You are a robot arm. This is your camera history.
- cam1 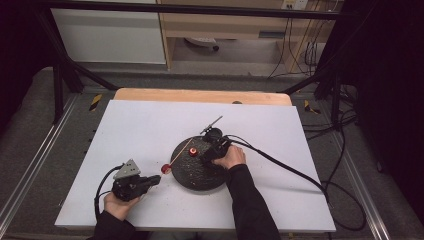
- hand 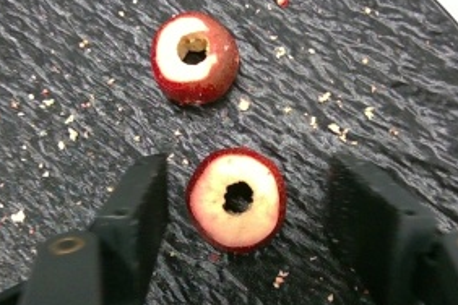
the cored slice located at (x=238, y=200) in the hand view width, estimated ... 3 centimeters
